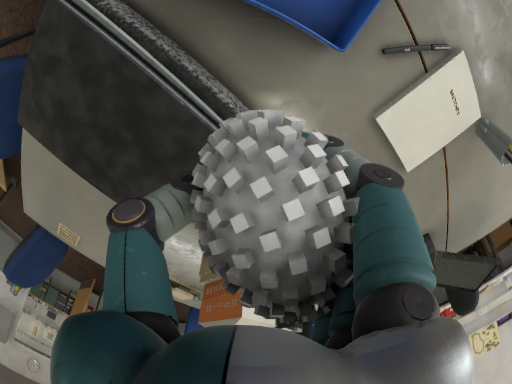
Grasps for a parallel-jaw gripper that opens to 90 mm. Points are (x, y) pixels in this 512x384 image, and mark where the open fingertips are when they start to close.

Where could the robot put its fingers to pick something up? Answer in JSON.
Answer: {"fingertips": [[415, 37], [417, 56]]}

